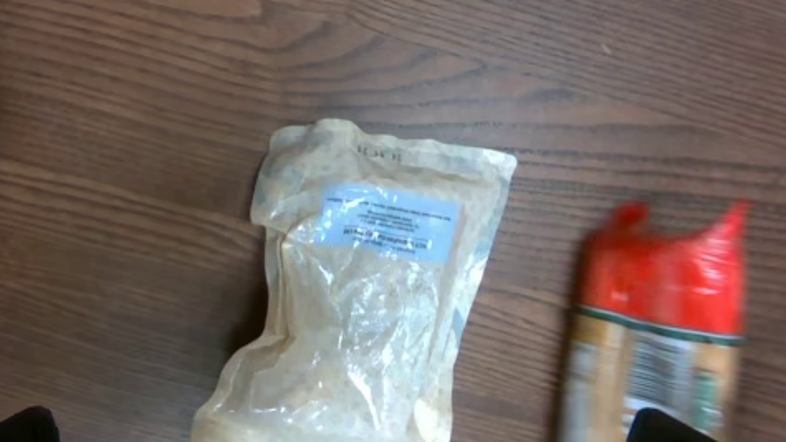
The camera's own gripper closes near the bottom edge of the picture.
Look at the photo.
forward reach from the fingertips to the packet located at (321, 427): 15.1 centimeters
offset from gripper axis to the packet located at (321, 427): 0.6 centimeters left, 14.5 centimeters down
